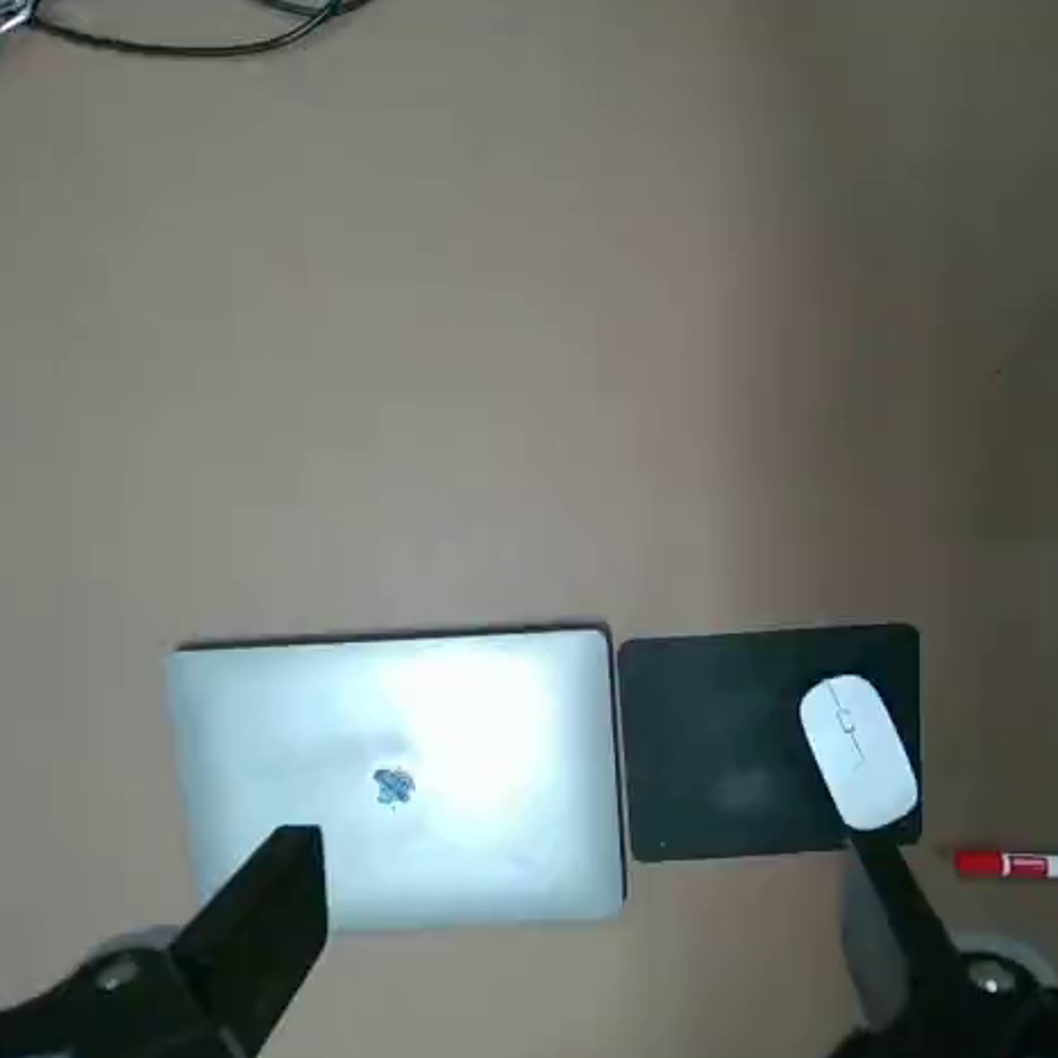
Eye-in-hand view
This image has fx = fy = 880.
<question>Give the depth of the silver laptop relative to the camera. Report lengths in inches. A rough figure will do.</question>
<answer>24 inches</answer>
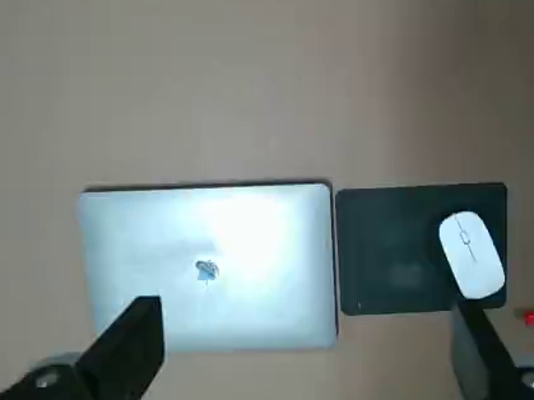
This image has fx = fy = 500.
<question>Give the depth of the silver laptop relative to the camera. Report lengths in inches. A rough figure will do.</question>
<answer>24 inches</answer>
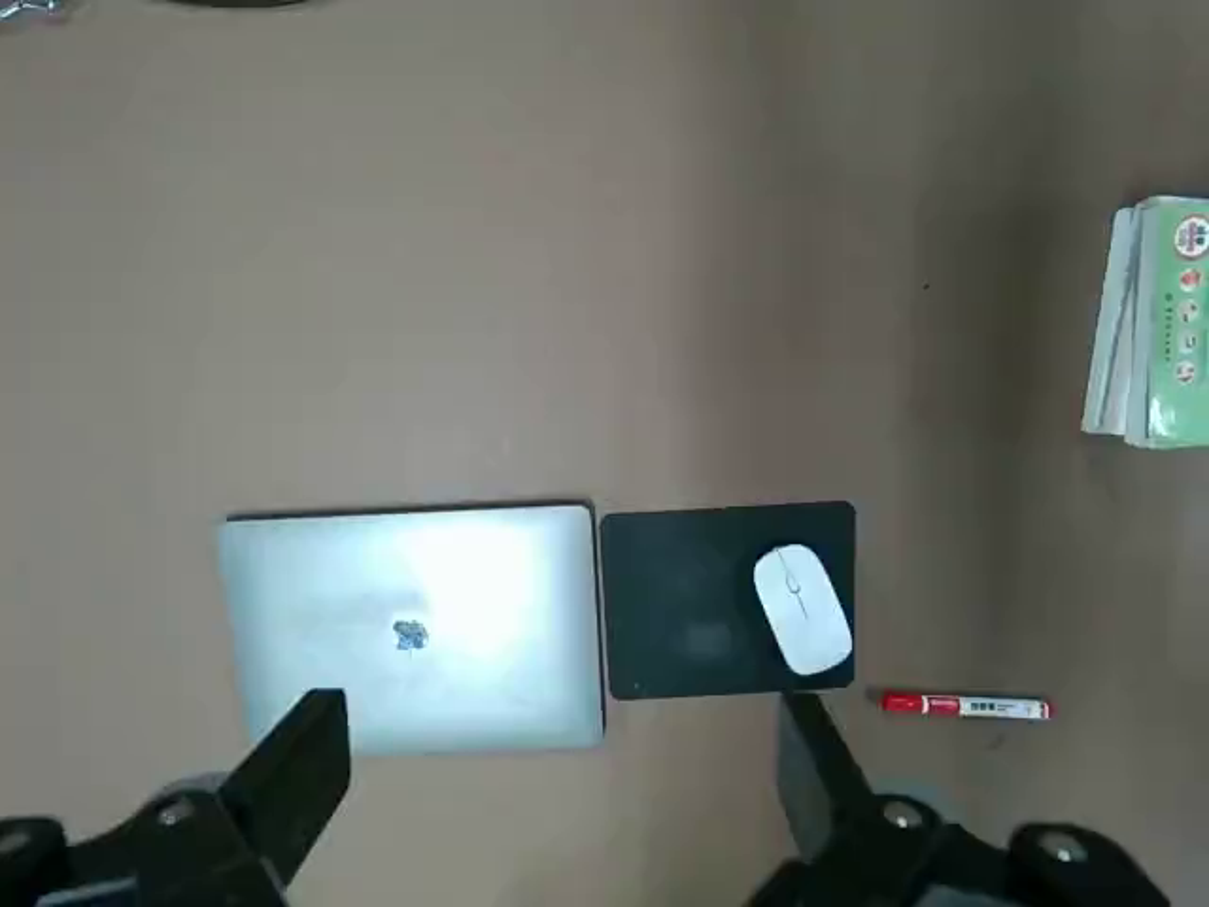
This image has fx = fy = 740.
<question>Give the depth of the silver laptop relative to the camera. Report lengths in inches. A rough figure will do.</question>
<answer>24 inches</answer>
